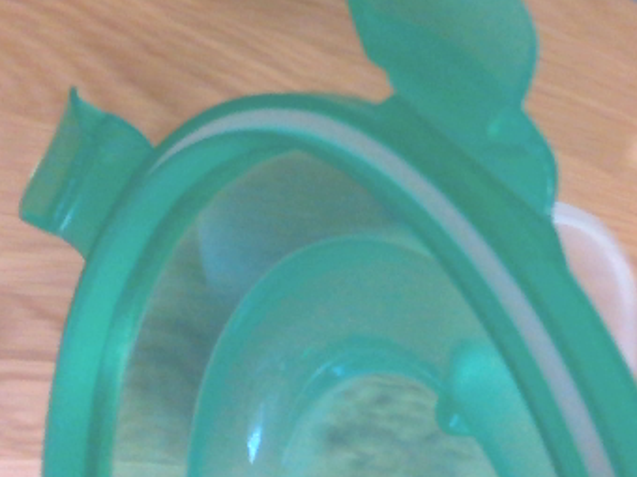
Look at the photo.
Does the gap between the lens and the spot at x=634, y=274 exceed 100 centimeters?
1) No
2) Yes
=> 1) No
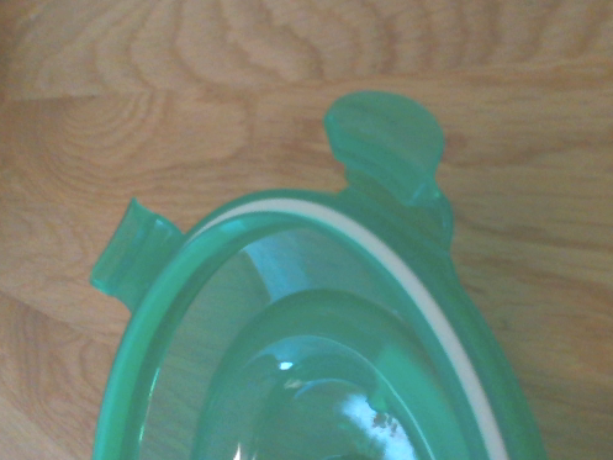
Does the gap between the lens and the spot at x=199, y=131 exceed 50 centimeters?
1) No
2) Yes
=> 1) No
